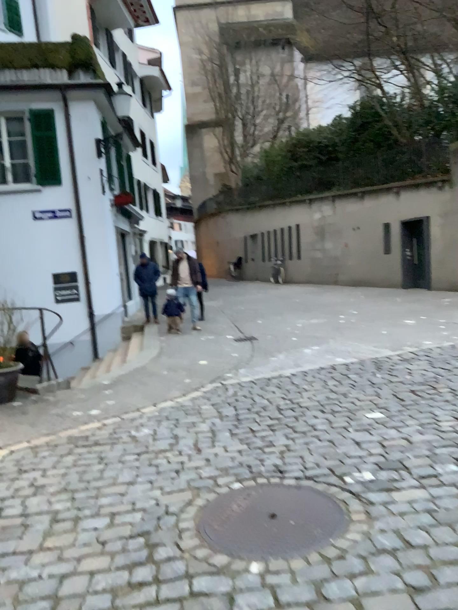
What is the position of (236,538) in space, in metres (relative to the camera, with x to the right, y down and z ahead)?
(0.04, 1.09, 2.30)

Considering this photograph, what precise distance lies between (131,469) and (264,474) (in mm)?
888

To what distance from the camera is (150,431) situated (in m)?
4.08

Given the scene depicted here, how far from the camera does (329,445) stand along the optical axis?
11.2 ft

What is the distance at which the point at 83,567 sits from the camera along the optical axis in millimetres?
2205

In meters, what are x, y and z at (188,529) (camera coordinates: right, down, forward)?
(-0.19, 1.11, 2.42)

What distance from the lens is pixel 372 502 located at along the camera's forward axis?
8.34ft

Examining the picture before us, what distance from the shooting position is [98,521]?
2.61 metres

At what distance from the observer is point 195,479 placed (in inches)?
118

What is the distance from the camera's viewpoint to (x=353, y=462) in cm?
309

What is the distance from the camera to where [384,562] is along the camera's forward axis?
2025mm

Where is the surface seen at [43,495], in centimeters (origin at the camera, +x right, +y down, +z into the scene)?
(-111, 118, 302)

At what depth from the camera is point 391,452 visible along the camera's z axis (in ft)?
10.4

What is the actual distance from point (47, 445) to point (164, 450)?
1.02 metres
